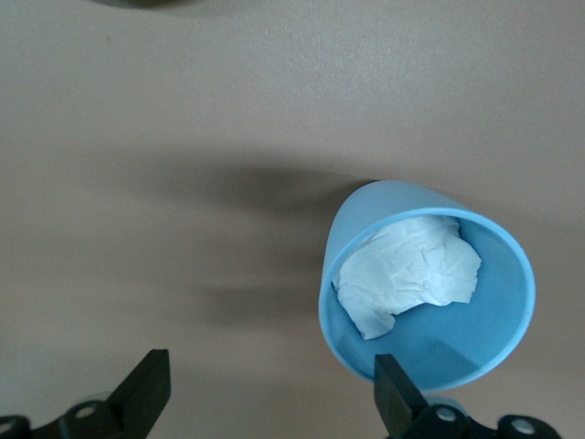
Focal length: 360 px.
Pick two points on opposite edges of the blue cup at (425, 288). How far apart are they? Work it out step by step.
Actual size ≈ 8.2 cm
Edges: (324, 268), (533, 310)
Size in the image = √((533 − 324)² + (310 − 268)²) = 213 px
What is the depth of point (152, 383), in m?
0.13
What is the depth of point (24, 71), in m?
0.21
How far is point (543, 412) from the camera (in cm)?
26.7
